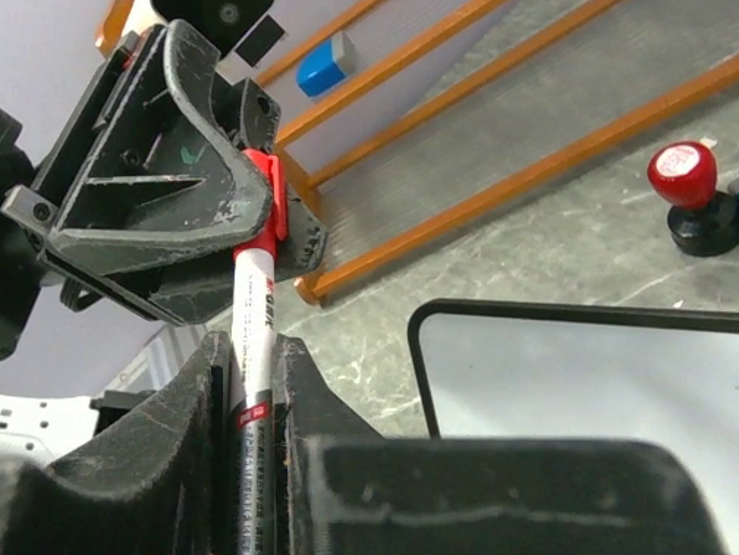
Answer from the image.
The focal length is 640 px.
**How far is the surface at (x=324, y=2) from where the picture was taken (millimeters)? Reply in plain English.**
From the lens, the surface at (x=324, y=2) is about 655 mm away.

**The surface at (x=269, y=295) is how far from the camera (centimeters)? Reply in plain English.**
Seen from the camera, the surface at (x=269, y=295) lies at a depth of 15.2 cm.

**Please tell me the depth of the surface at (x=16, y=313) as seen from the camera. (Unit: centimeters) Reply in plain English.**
Along the camera's viewing axis, the surface at (x=16, y=313) is 29.7 cm out.

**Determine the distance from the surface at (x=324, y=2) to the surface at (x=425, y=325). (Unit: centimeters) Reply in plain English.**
From the surface at (x=324, y=2) to the surface at (x=425, y=325) it is 48.6 cm.

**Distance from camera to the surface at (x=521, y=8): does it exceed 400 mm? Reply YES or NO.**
YES

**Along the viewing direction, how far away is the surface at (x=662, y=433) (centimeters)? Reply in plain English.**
Seen from the camera, the surface at (x=662, y=433) lies at a depth of 23.7 cm.

